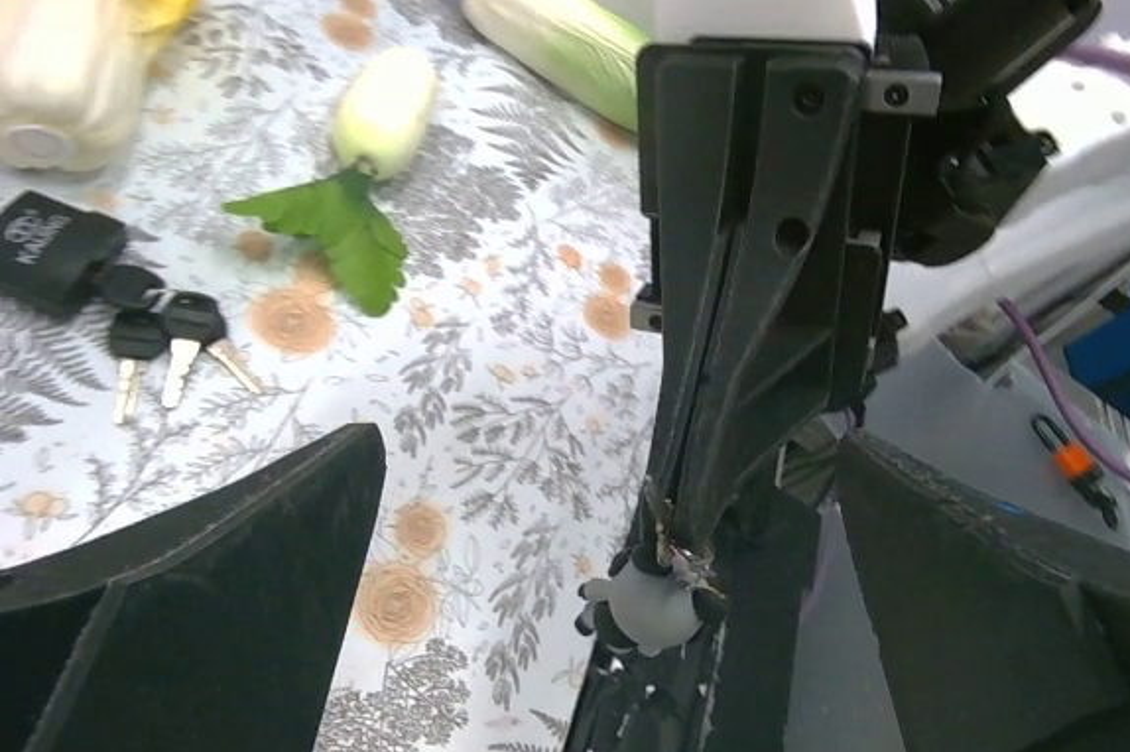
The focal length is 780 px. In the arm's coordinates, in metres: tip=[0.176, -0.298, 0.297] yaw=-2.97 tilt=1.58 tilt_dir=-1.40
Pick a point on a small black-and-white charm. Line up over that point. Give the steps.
Small black-and-white charm: at (660, 603)
Going straight down, the gripper lands at: (312, 747)
Error right in the image ≈ 0.041 m
Error up in the image ≈ -0.006 m, ignoring height (the point only appears above the landing spot because of the viewpoint)
Image right, in the arm's axes = (cos(yaw), sin(yaw)) = (cos(-2.97), sin(-2.97)) = (-0.985, -0.171)
Image up, in the arm's axes = (-sin(yaw), cos(yaw)) = (0.171, -0.985)
Move = error right × image right + error up × image up = 0.041 × (-0.985, -0.171) + (-0.006) × (0.171, -0.985) = (-0.041, -0.001) m
New position = tip + move = (0.176, -0.298) + (-0.041, -0.001) = (0.135, -0.299) m
Distance to move = √((-0.041)² + (-0.001)²) = 0.041 m
Lined up already (within 0.02 m)? 0.041 ≥ 0.02, so no
